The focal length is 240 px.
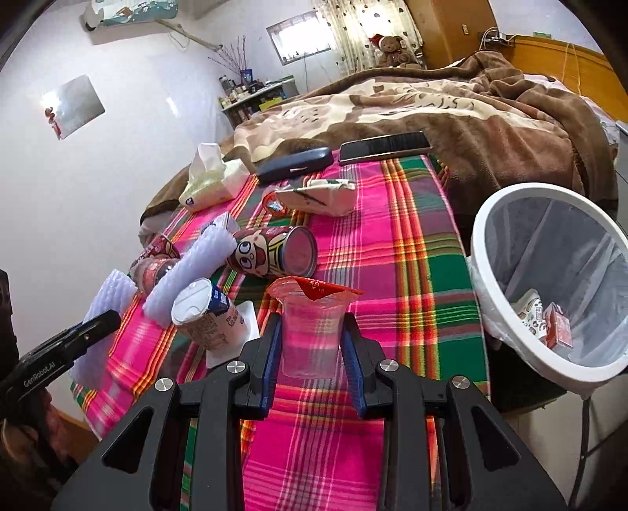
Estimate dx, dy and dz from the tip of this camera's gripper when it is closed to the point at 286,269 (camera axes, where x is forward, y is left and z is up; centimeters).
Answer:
(7.4, 1.9, 2.9)

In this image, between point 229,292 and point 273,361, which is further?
point 229,292

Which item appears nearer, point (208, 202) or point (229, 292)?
point (229, 292)

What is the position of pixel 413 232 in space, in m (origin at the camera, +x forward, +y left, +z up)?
(0.224, -0.104, 0.029)

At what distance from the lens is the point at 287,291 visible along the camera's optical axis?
0.106 metres

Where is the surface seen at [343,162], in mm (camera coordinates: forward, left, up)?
(371, -58, 161)

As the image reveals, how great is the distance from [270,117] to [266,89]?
1017mm

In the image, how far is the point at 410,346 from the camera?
5.97 inches

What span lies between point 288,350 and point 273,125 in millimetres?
1177

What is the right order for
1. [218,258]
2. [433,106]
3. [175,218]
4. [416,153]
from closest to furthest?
[218,258] < [416,153] < [175,218] < [433,106]

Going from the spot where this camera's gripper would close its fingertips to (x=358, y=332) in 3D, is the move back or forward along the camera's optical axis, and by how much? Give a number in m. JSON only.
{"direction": "back", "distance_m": 0.031}

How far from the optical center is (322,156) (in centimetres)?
37.9

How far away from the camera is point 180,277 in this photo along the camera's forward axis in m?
0.202

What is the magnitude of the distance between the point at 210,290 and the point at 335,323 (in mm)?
117

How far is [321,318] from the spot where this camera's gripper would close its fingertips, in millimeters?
28

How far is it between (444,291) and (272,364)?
5.83 inches

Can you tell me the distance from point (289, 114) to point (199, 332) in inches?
52.71

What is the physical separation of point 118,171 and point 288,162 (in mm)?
1416

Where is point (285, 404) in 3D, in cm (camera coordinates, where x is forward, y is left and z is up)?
(15.2, 1.6, -10.3)

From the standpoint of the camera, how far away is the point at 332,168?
1.231 feet

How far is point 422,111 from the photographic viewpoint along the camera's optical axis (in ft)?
1.771

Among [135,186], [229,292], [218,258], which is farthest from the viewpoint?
[135,186]

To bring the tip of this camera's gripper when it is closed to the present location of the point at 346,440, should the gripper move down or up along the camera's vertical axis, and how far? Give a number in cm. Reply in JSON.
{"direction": "down", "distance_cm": 7.7}

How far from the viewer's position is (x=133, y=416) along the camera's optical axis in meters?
0.047

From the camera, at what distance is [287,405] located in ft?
0.497

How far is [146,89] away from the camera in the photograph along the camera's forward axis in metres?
1.196

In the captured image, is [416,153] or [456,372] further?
[416,153]
